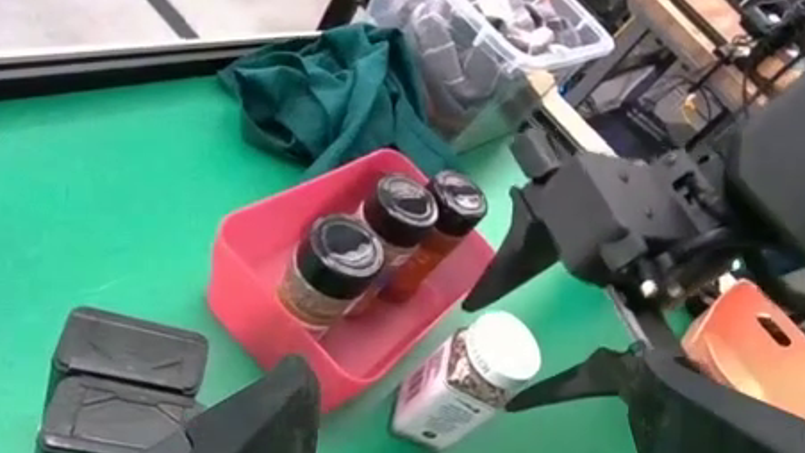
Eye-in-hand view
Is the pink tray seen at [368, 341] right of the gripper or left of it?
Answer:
left
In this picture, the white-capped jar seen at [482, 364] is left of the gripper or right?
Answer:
right
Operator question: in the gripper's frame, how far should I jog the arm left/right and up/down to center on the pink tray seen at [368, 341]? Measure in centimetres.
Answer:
4.8 to the left, 12.6 down
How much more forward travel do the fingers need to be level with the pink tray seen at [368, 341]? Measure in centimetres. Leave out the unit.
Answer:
28.2
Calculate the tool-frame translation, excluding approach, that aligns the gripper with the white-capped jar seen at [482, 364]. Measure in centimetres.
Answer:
2.3 to the right, 9.3 down
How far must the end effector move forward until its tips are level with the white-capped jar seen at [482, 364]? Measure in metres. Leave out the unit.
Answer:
0.185
